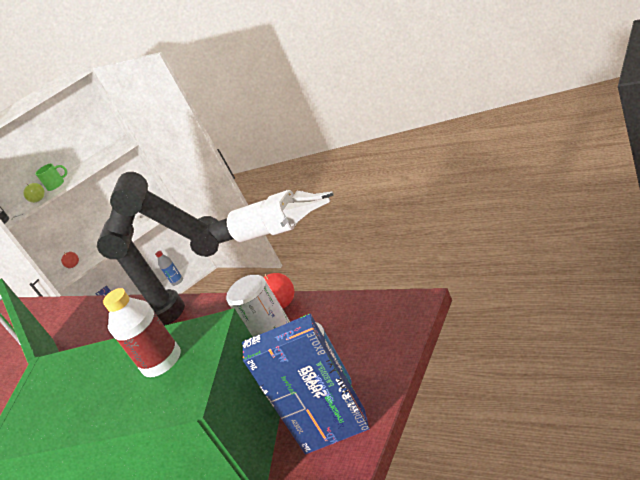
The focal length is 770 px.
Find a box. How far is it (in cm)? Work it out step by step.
Pixel: (305, 384)
Edges: (272, 404), (339, 366)
Apparent size = sqrt((339 - 272)^2 + (404 - 366)^2) = 77 px
Actual size: about 9.8 cm
Distance from the camera = focal length * actual size / apparent size = 770 * 9.8 / 77 = 98.0 cm
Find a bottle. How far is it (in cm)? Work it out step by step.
Pixel: (141, 333)
Edges: (110, 292), (168, 369)
Apparent size = sqrt((168 - 110)^2 + (369 - 292)^2) = 96 px
Actual size: about 12.7 cm
Distance from the camera = focal length * actual size / apparent size = 770 * 12.7 / 96 = 101.9 cm
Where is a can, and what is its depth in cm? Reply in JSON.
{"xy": [256, 304], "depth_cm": 115.9}
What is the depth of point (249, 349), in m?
0.95
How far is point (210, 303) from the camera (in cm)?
141.0
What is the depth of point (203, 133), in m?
2.71
